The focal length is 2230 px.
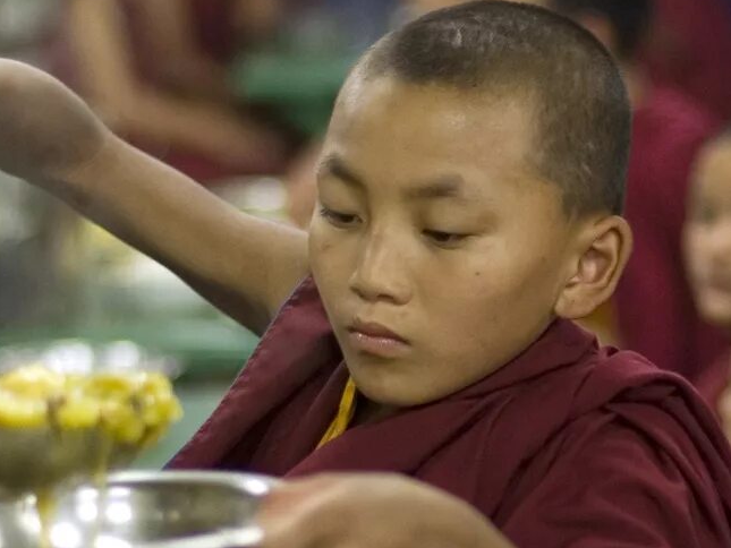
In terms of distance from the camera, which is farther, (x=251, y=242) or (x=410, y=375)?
(x=251, y=242)

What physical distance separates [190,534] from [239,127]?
7198 millimetres

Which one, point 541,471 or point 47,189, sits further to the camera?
point 47,189

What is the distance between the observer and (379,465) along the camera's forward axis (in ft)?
5.45

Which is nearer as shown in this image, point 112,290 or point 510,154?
point 510,154

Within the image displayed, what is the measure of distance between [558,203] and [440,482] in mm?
237

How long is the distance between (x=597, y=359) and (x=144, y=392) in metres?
0.42

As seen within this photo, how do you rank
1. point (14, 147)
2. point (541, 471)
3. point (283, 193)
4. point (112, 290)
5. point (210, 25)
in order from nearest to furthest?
point (541, 471) → point (14, 147) → point (112, 290) → point (283, 193) → point (210, 25)

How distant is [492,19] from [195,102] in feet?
22.8

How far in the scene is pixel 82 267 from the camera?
4.54 m

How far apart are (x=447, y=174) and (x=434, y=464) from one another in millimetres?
216

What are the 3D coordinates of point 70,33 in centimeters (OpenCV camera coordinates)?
(-110, -90, 834)

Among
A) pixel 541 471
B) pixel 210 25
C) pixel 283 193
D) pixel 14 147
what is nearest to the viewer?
pixel 541 471

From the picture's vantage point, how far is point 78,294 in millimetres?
4522

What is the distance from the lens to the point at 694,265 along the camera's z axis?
3651 millimetres

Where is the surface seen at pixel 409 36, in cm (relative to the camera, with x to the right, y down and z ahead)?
(3, -18, 174)

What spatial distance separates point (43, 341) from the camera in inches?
171

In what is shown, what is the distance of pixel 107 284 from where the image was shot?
458 cm

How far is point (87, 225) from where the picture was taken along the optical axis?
4.49 meters

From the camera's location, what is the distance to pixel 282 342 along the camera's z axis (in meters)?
1.88

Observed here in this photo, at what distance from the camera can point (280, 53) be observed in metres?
8.56

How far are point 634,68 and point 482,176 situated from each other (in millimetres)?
2863

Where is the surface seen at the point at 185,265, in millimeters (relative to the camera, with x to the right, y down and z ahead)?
(-175, -8, 2159)
